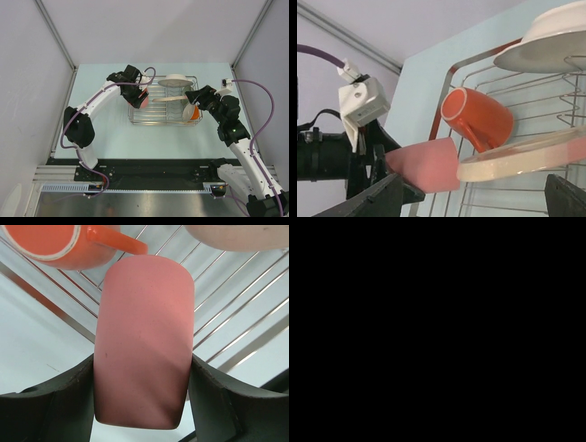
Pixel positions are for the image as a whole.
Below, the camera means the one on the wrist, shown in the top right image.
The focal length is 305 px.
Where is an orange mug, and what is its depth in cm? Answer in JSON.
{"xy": [476, 117], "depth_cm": 45.1}
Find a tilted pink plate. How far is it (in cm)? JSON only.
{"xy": [558, 149], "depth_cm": 24.1}
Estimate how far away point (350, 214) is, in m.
0.09
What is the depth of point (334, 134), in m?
0.36
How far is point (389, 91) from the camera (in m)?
0.97
